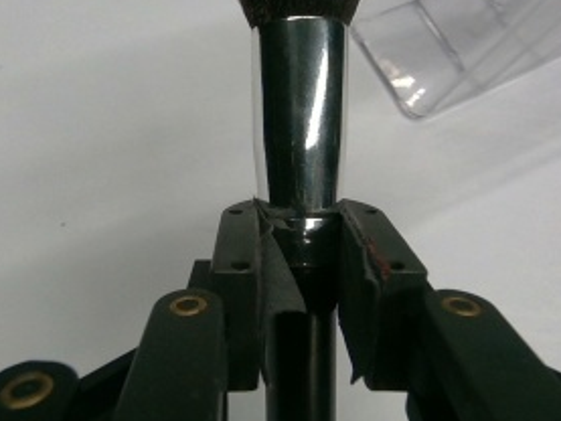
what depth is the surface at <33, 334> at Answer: I'd estimate 147 mm.
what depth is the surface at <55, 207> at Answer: I'd estimate 162 mm.
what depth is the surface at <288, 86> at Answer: I'd estimate 82 mm.
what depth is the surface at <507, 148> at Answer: I'd estimate 214 mm.
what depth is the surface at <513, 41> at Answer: I'd estimate 201 mm.
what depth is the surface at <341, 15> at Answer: I'd estimate 84 mm.
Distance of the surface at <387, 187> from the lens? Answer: Close to 194 mm.
